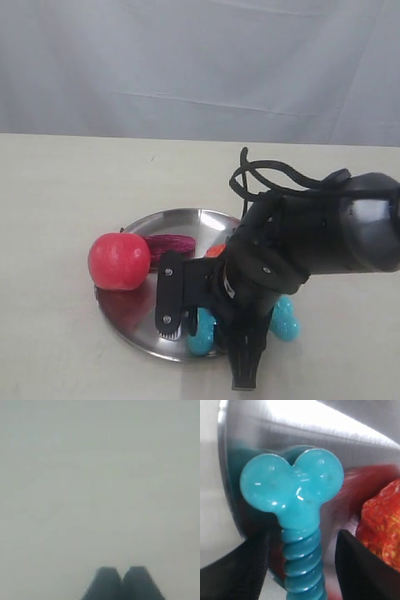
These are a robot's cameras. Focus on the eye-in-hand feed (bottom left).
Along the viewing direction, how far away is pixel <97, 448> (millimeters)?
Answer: The camera is 524 millimeters from pixel <97, 448>.
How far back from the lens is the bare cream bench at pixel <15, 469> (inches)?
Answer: 19.3 inches or so.
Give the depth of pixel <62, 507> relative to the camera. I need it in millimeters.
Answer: Somewhere near 433 millimeters.
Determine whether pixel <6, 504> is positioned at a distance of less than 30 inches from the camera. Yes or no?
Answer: yes
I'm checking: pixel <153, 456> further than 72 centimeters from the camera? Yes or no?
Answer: no
